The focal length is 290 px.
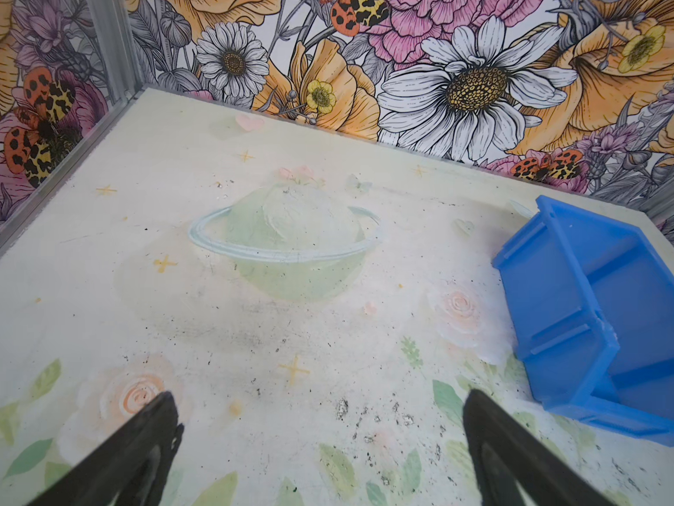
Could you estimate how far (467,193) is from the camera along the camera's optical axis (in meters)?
0.57

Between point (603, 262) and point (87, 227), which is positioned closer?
point (87, 227)

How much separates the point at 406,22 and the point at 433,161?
234 mm

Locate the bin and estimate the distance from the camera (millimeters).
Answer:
(637, 329), 389 millimeters

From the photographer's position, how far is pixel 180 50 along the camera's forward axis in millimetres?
496

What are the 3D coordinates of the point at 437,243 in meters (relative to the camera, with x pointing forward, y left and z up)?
(0.466, -0.155, 0.014)

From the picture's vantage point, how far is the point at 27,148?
0.36 meters

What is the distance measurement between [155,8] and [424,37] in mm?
444

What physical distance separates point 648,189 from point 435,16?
66.4 centimetres

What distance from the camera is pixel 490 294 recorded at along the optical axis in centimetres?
43.6

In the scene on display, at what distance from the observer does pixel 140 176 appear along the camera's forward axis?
0.39m

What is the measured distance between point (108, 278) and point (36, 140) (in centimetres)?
24.1

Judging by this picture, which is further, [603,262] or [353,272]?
[603,262]

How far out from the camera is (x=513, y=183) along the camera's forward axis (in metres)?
0.64

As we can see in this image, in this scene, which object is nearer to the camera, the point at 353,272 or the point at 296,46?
the point at 353,272

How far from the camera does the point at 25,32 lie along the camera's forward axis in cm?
32.6

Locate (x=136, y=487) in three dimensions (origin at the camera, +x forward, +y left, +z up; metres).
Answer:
(0.078, 0.054, -0.059)

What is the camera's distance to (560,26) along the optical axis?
47.2 cm
